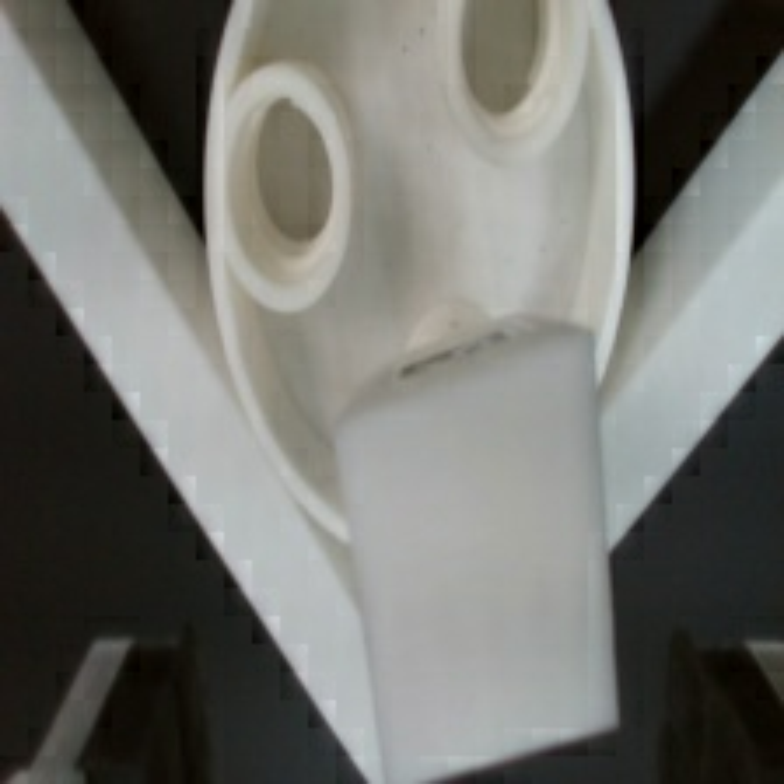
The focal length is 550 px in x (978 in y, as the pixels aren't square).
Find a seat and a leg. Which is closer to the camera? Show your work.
Seat: pixel (421, 176), depth ≈ 15.3 cm
Leg: pixel (484, 526), depth ≈ 8.0 cm
Comparison: 8.0 < 15.3
Answer: leg
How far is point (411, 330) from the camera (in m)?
0.160
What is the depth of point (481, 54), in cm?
14.7
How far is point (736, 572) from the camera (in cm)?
19.0
